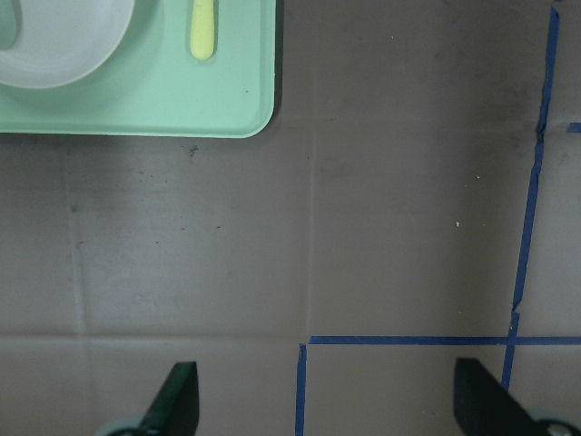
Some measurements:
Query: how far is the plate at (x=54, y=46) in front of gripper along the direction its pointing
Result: 10.3 inches
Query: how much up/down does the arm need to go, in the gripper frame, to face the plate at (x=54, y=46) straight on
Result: Up 7.6 inches
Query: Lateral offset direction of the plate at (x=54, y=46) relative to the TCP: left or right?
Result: Left
